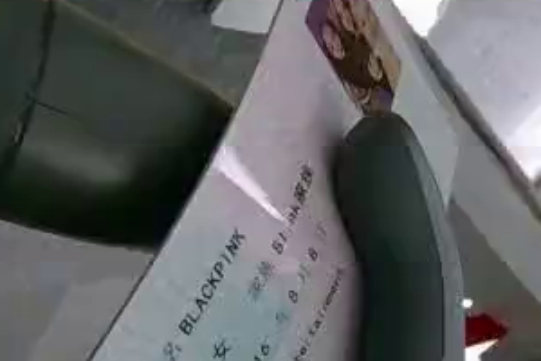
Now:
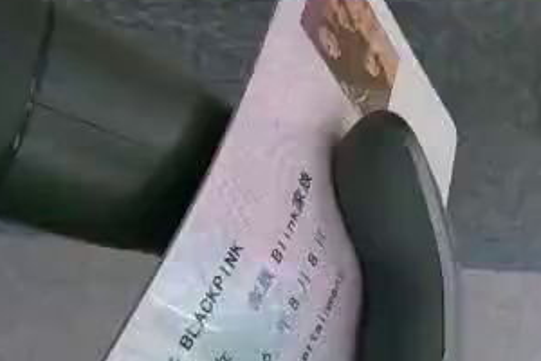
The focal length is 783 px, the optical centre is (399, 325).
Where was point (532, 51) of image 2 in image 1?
out of view
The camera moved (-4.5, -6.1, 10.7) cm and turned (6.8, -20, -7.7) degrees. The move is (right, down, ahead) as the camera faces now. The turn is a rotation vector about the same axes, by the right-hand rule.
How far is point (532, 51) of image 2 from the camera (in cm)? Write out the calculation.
Same point in image 1: out of view, so can't triangulate
Depth: about 130.5 cm
